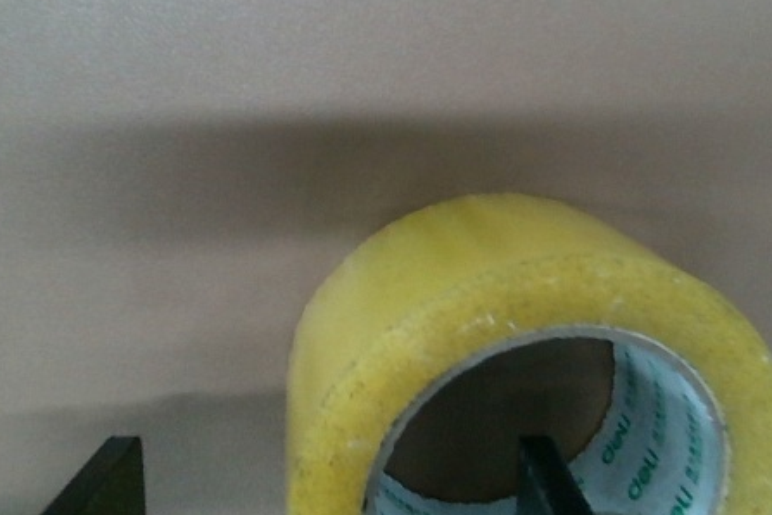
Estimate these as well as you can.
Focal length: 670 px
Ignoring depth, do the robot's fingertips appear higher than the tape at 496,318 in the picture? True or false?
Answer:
False.
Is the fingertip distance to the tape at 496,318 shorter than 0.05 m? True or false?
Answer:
False.
